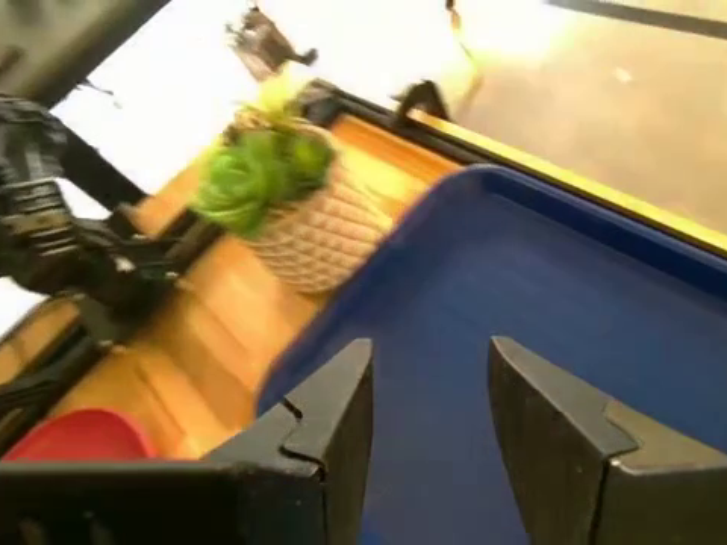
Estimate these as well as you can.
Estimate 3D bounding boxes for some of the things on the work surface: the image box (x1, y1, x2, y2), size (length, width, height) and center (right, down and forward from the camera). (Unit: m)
1. white woven pot: [245, 127, 389, 294], [0.121, 0.048, 0.127], [-0.030, -0.032, 0.483] m

